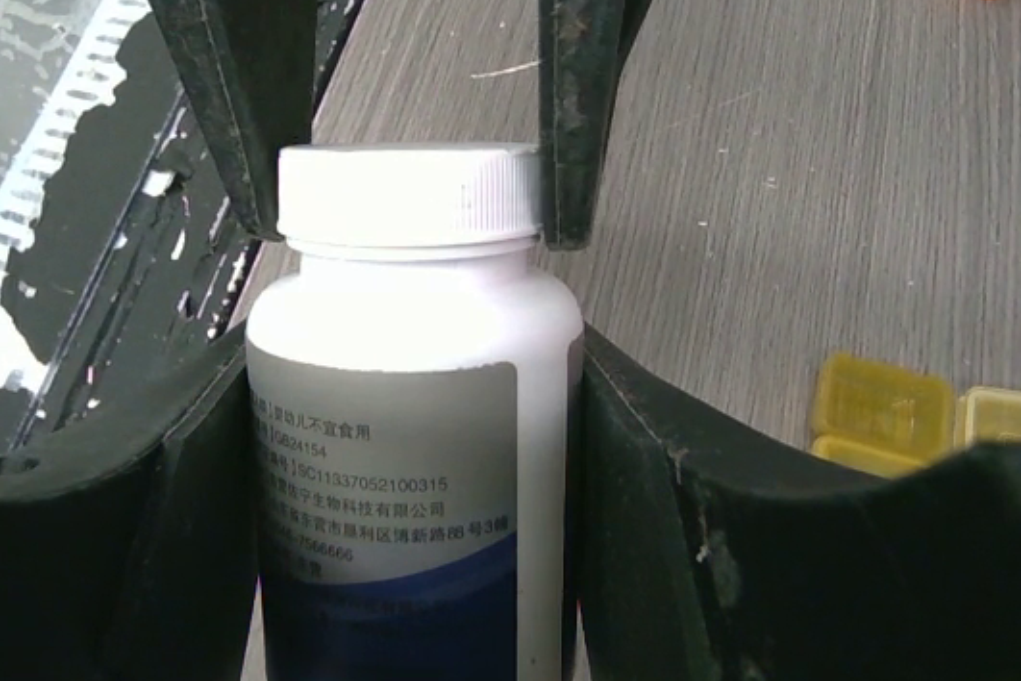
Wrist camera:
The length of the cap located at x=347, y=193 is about 35 millimeters.
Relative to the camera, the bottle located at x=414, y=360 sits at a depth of 91 millimeters.
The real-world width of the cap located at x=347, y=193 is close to 13 millimeters.
